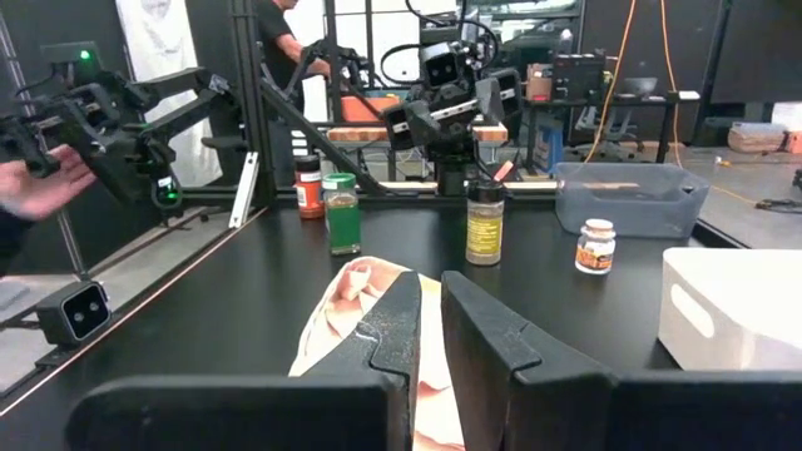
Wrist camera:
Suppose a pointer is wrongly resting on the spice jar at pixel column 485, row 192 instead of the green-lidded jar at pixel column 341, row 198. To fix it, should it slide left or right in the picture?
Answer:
Left.
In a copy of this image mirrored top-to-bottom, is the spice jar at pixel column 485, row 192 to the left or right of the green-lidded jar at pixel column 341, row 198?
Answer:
Right.
